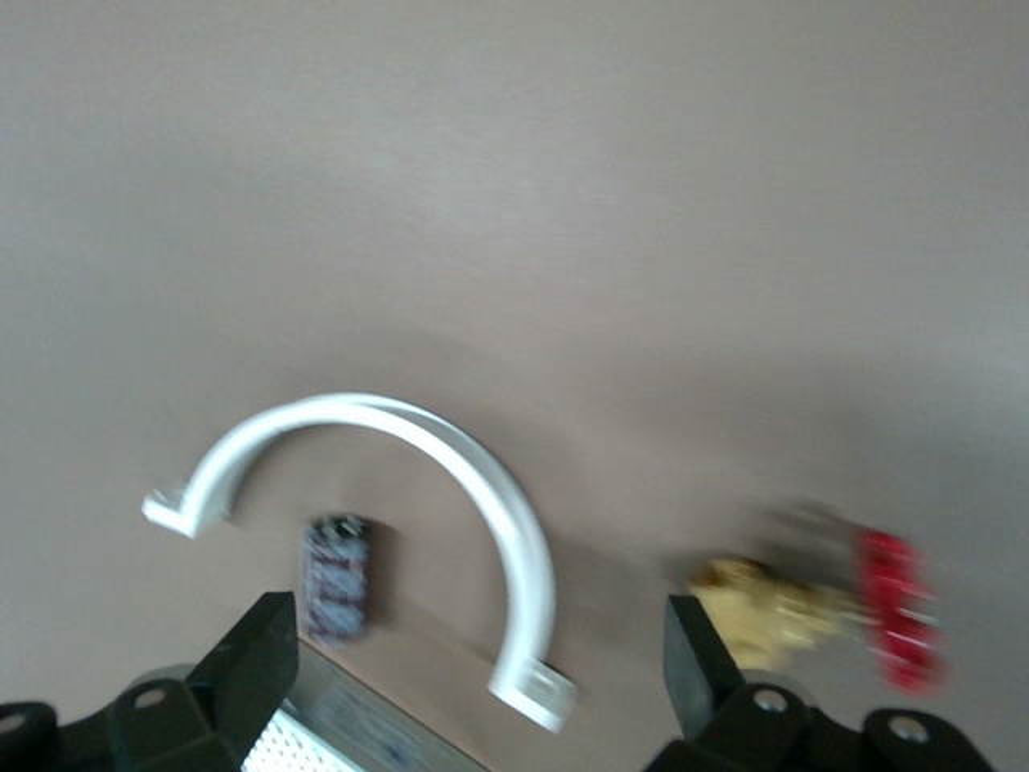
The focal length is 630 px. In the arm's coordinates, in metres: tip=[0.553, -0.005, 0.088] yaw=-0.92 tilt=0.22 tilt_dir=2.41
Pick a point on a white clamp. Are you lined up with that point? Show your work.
White clamp: pixel (483, 499)
Where the gripper would land: (542, 519)
Gap right in the picture ~ -0.018 m
Gap up in the picture ~ 0.014 m
Picture right, in the arm's axes = (cos(yaw), sin(yaw)) = (cos(-0.92), sin(-0.92)) = (0.606, -0.796)
Picture up, in the arm's axes = (-sin(yaw), cos(yaw)) = (0.796, 0.606)
Move = gap right * picture right + gap up * picture up = -0.018 * (0.606, -0.796) + 0.014 * (0.796, 0.606) = (0.000, 0.023) m
Target = tip + move = (0.553, -0.005) + (0.000, 0.023) = (0.553, 0.018) m
Length of the move = sqrt(0.000**2 + 0.023**2) = 0.023 m
Lined up (within 0.02 m)? 0.023 >= 0.02, so no
